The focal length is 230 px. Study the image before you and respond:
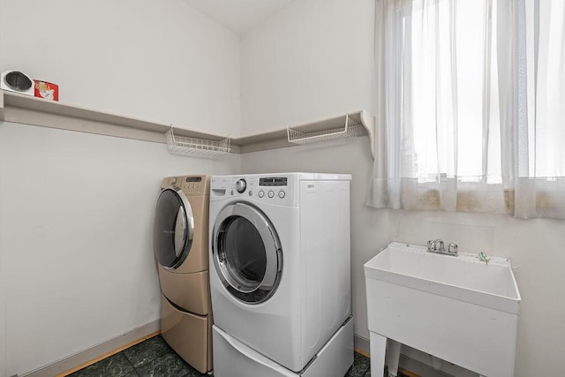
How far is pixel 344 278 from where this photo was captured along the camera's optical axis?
61.2 inches

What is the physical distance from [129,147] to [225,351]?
5.21ft

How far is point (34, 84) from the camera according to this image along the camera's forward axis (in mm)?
1308

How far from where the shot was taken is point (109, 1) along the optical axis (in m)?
1.71

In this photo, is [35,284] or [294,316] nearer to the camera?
[294,316]

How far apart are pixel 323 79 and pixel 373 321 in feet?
5.76

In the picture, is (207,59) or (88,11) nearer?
(88,11)

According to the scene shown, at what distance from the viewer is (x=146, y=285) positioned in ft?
6.21

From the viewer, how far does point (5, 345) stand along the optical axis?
1.34 meters

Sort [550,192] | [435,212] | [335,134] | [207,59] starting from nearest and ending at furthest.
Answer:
[550,192]
[435,212]
[335,134]
[207,59]

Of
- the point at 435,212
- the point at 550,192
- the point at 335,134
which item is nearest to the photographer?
the point at 550,192

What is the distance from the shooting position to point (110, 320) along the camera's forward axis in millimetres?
1717

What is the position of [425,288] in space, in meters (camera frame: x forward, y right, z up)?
(1.05, 0.64, -0.45)

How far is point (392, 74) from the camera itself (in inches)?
59.8

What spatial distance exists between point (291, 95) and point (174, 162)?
48.0 inches

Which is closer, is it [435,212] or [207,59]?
[435,212]

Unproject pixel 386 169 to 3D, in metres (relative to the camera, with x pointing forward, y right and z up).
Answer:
(1.56, 0.69, 0.13)

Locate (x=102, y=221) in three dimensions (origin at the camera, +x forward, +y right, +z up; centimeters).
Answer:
(168, -129, -23)

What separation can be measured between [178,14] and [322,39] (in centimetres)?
131

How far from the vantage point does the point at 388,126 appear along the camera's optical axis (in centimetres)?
153

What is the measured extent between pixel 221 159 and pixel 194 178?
3.05 ft

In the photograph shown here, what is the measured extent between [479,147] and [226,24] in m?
2.52

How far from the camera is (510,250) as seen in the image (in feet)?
3.97
